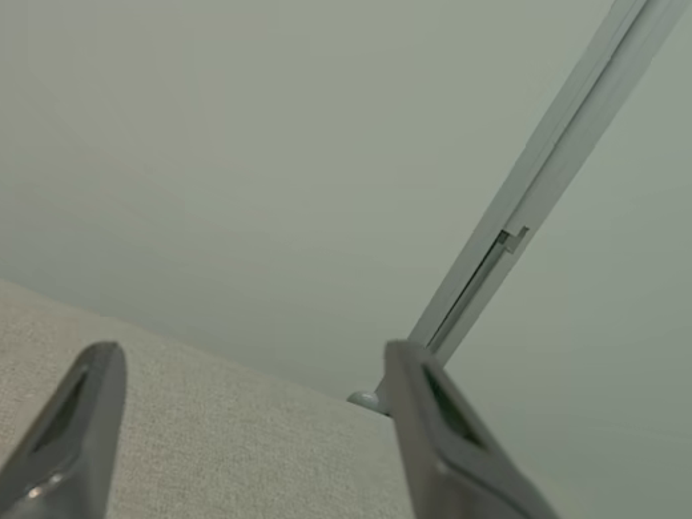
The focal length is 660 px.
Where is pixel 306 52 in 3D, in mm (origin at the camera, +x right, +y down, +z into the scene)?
(-39, -202, 646)

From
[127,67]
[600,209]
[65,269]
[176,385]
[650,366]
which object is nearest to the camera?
[176,385]

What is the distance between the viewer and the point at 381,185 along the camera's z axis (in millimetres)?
713

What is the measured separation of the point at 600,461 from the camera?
0.92 meters

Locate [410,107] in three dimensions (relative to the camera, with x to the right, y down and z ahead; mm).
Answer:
(65, -155, 685)

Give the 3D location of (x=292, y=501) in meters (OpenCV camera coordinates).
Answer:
(-0.029, 0.130, 0.349)

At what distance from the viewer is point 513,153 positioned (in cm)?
72.4

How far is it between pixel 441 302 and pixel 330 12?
1.138 feet

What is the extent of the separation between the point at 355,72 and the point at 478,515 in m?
0.62

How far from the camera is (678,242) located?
2.610 ft

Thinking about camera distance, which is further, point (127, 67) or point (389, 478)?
point (127, 67)

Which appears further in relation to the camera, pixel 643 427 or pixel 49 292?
pixel 643 427

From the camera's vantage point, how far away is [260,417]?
1.359 ft

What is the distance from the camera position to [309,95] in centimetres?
66.2

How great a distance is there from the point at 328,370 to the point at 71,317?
423 mm

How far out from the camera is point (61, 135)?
2.075ft

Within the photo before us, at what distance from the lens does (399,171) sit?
710 mm

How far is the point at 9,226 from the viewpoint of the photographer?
0.66 meters

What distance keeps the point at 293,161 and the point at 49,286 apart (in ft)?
0.99

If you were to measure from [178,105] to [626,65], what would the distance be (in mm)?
460

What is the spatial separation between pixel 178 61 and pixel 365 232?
0.874 ft

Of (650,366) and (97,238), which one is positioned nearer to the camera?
(97,238)

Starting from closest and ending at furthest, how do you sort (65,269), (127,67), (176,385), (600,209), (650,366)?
(176,385)
(127,67)
(65,269)
(600,209)
(650,366)
